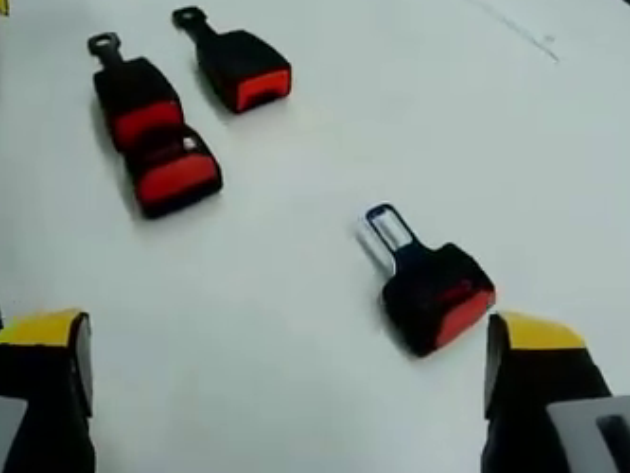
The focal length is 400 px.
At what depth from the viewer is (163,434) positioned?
0.17m

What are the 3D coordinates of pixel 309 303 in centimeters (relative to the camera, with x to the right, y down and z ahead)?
(-0.3, 3.7, 21.8)

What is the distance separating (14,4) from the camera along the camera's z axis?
12.43 inches

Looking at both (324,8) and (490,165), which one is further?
(324,8)

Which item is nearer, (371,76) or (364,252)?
(364,252)

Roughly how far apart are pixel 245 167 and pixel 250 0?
0.24 metres

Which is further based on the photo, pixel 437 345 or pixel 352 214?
pixel 352 214

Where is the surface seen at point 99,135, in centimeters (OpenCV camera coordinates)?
(-15.4, -6.8, 25.1)

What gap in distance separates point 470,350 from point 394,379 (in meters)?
0.05

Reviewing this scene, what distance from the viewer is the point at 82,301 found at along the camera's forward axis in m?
0.19

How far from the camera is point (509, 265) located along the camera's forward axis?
0.25 metres

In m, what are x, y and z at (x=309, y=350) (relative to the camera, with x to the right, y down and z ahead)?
(-0.002, 0.060, 0.204)

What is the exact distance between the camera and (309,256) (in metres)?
0.23

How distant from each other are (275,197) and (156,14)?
0.26 metres

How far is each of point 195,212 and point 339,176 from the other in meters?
0.10

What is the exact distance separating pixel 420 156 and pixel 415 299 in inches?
5.17

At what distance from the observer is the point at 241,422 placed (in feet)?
0.59

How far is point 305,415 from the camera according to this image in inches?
7.33

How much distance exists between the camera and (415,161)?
0.29 m

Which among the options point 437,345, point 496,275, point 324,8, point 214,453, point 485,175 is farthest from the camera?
point 324,8

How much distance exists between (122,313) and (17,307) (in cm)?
6.4

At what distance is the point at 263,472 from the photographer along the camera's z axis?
0.17 meters

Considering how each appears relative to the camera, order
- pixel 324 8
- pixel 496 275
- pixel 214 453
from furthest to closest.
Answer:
pixel 324 8
pixel 496 275
pixel 214 453
